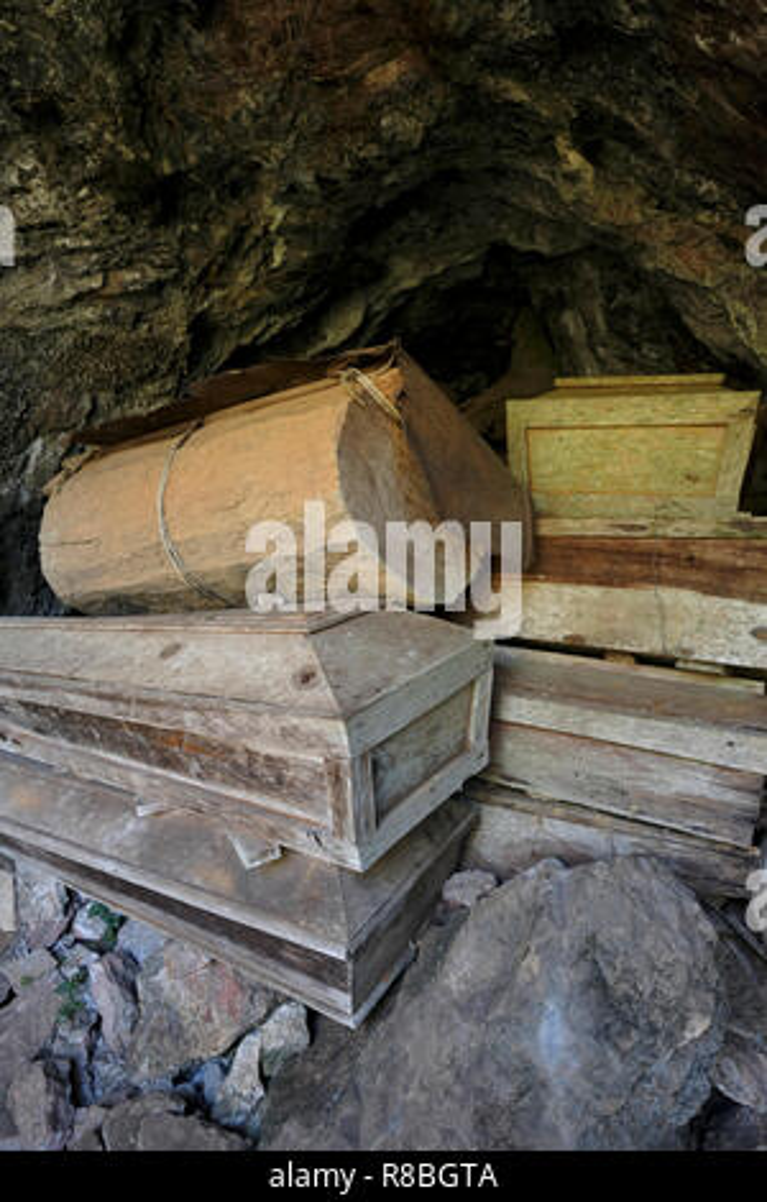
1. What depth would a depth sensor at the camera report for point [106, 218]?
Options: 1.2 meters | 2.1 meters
2.1 meters
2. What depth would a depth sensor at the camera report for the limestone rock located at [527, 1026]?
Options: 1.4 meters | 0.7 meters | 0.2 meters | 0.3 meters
1.4 meters
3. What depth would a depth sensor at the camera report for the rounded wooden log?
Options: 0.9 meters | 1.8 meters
1.8 meters
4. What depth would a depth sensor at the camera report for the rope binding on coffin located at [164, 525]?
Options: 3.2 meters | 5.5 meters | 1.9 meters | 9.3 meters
1.9 meters
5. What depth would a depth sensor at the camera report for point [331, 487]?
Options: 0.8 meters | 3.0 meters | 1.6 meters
1.6 meters
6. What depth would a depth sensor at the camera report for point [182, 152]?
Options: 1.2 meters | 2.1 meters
2.1 meters
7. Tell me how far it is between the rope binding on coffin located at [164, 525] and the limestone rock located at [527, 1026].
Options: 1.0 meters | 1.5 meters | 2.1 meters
1.5 meters
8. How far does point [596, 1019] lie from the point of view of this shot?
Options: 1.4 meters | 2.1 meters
1.4 meters
